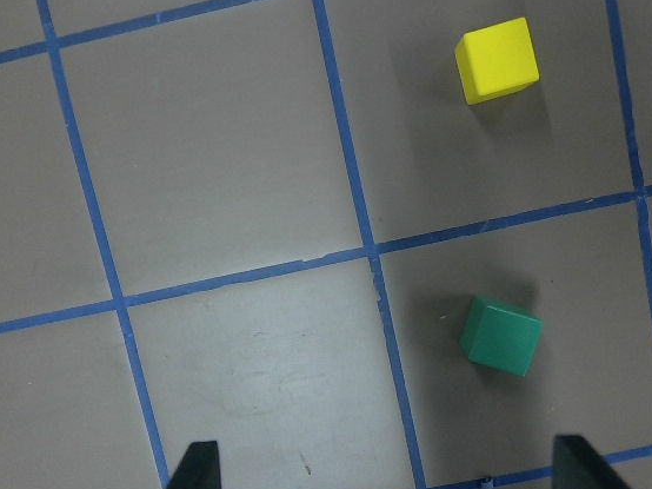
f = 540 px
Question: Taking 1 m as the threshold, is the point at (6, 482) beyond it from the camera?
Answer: no

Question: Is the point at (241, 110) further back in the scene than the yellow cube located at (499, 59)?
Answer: yes

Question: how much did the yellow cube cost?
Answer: can't tell from a photo

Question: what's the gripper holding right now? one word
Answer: nothing

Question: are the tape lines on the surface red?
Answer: no, they're blue

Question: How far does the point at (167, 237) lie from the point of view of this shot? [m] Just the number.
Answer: 0.503

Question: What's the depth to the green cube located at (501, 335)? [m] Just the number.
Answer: 0.449

